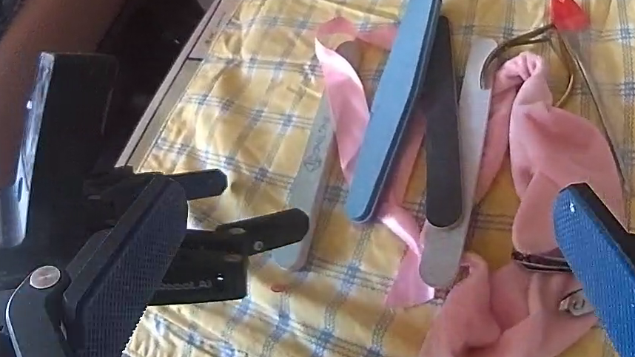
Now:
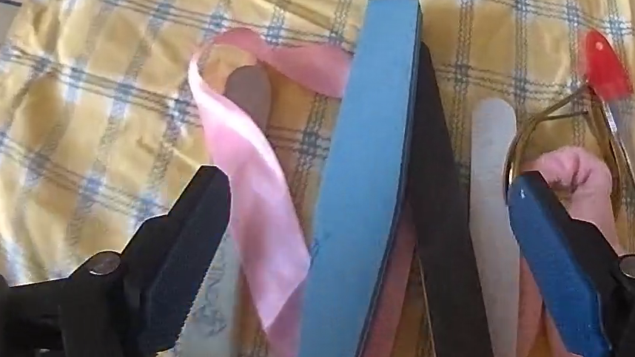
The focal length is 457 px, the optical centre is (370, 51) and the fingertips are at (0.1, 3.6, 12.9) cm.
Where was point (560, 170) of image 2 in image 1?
[515, 67]
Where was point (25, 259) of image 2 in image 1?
[212, 155]
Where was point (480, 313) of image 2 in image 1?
[455, 144]
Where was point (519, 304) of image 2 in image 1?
[484, 142]
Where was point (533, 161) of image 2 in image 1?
[501, 66]
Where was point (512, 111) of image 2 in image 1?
[495, 44]
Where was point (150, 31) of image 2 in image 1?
[295, 35]
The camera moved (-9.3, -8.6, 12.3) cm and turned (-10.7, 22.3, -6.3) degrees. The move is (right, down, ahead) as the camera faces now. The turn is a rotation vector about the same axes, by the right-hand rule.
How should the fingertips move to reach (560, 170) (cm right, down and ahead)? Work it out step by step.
In image 1: (515, 67)
Lens distortion: noticeable, but triangulation still works here
Without the rotation = (515, 67) rotated by (10.7, -22.3, 6.3) degrees = (335, -13)
Shift in x = 335 − 560 = -225 px
Pixels from centre = 335 − 370 = -35 px
Depth = (focal length × move right − pixels from centre × move ahead) / shift = (457 × (-9.3) − (-35) × 12.3) / (-225) = (-4250.1 − (-430.5)) / (-225) = -3819.6 / (-225) = 17.0 cm
Right of the camera ≈ 7.7 cm
Down from the camera ≈ 4.8 cm
From the fingertips = (right, down, depth) − fingertips = (7.7, 4.8, 17.0) − (0.1, 3.6, 12.9) = (7.6, 1.2, 4.1) cm
Is that point where the fingertips would close? no
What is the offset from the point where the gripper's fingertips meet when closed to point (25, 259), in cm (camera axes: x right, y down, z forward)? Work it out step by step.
In image 1: (212, 155)
Lens distortion: too large to triangulate
Depth ≈ 13.8 cm
Right of the camera ≈ -14.7 cm
Down from the camera ≈ 8.9 cm
From the fingertips = (right, down, depth) − fingertips = (-14.7, 8.9, 13.8) − (0.1, 3.6, 12.9) = (-14.8, 5.3, 0.9) cm
Is that point where the fingertips would close? no
